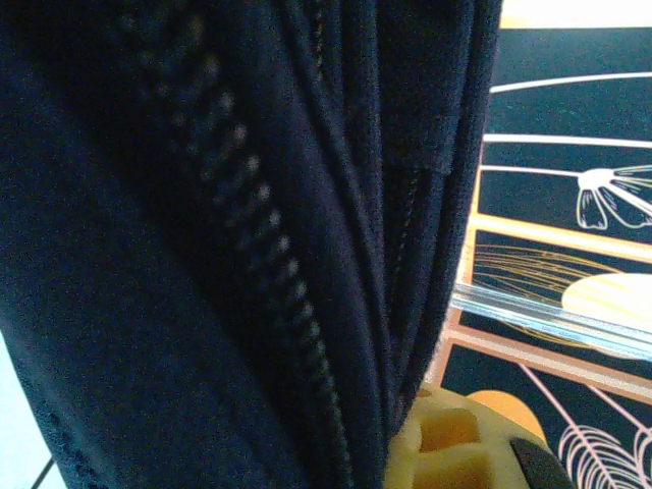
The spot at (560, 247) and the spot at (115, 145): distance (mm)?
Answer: 706 millimetres
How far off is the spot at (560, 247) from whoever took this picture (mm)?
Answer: 627 millimetres
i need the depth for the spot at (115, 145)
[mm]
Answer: 39 millimetres
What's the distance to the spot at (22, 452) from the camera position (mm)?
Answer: 186 millimetres
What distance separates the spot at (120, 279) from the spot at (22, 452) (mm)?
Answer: 208 millimetres
